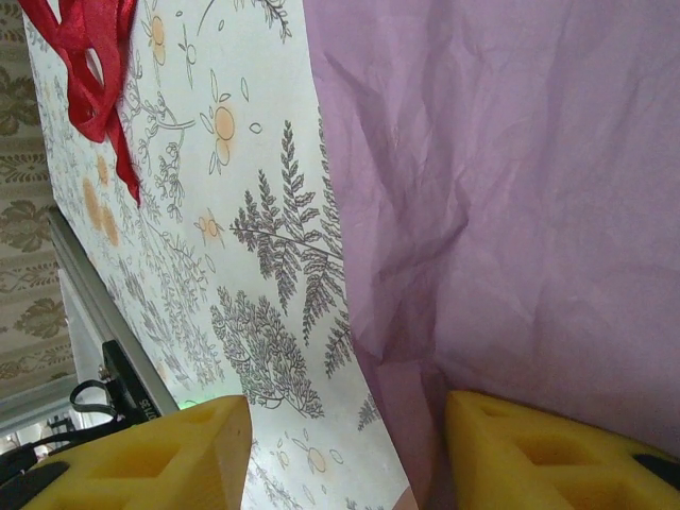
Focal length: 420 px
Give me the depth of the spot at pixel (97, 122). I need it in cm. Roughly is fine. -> around 22 cm
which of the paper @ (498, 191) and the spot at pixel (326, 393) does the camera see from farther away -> the spot at pixel (326, 393)
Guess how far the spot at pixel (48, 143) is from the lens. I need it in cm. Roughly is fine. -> around 37 cm
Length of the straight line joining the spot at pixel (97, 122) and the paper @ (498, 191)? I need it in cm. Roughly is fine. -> around 22 cm
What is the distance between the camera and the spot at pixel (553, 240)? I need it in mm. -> around 68 mm
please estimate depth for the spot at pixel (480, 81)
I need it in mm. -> around 71 mm
